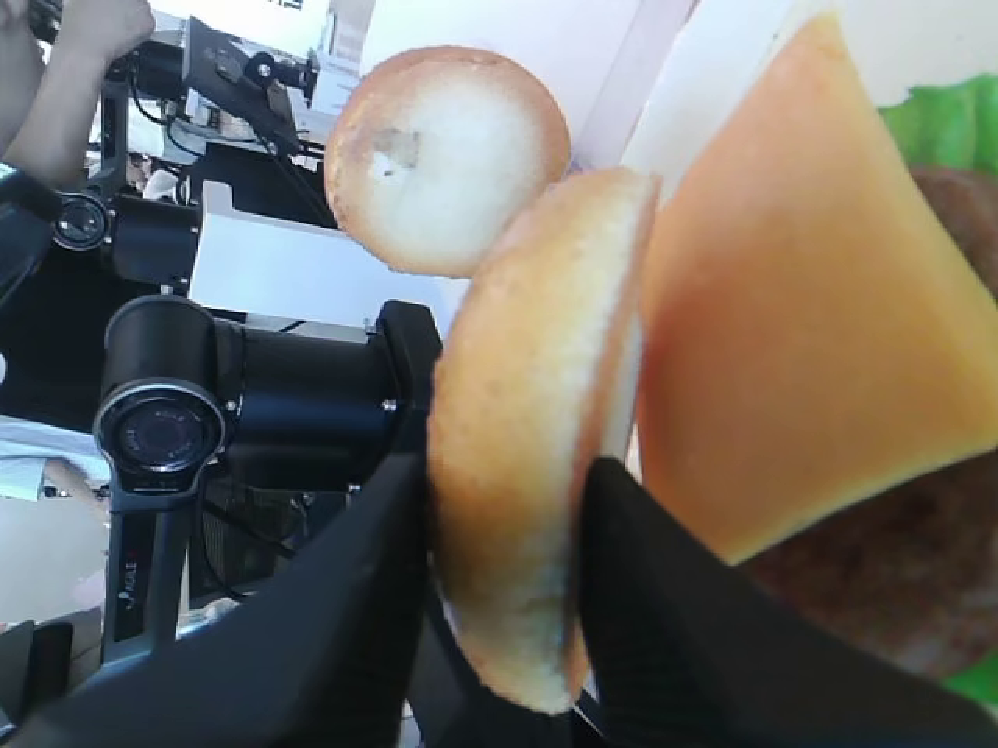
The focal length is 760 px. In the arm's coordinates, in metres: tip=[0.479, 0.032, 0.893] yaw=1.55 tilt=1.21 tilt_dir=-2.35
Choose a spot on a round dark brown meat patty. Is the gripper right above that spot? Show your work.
Round dark brown meat patty: at (895, 575)
Spot straight below the gripper: (747, 524)
Error right in the image ~ 0.023 m
Error up in the image ~ -0.010 m
Image right, in the arm's axes = (cos(yaw), sin(yaw)) = (cos(1.55), sin(1.55)) = (0.021, 1.000)
Image up, in the arm's axes = (-sin(yaw), cos(yaw)) = (-1.000, 0.021)
Move = error right * image right + error up * image up = 0.023 * (0.021, 1.000) + (-0.010) * (-1.000, 0.021) = (0.010, 0.023) m
Target = tip + move = (0.479, 0.032) + (0.010, 0.023) = (0.489, 0.055) m
Distance to move = sqrt(0.010**2 + 0.023**2) = 0.025 m
Lined up (within 0.02 m)? 0.025 >= 0.02, so no
